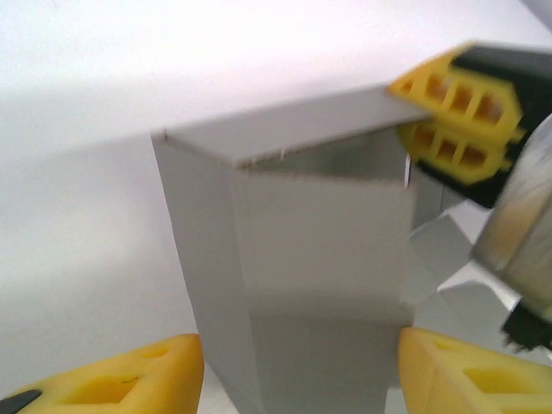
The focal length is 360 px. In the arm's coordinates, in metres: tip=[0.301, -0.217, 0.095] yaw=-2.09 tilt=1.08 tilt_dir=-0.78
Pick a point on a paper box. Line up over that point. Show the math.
Paper box: pixel (292, 217)
Spot straight below the gripper: (219, 384)
Gap right in the image ≈ -0.010 m, after correcting for the viewing angle (in raw pixels, the point is right of the landing spot)
Gap up in the image ≈ 0.028 m
Image right, in the arm's axes = (cos(yaw), sin(yaw)) = (cos(-2.09), sin(-2.09)) = (-0.496, -0.868)
Image up, in the arm's axes = (-sin(yaw), cos(yaw)) = (0.868, -0.496)
Move = gap right × image right + gap up × image up = -0.010 × (-0.496, -0.868) + 0.028 × (0.868, -0.496) = (0.029, -0.005) m
New position = tip + move = (0.301, -0.217) + (0.029, -0.005) = (0.330, -0.222) m
Length of the move = √(0.029² + (-0.005)²) = 0.029 m
Lined up already (within 0.02 m)? 0.029 ≥ 0.02, so no
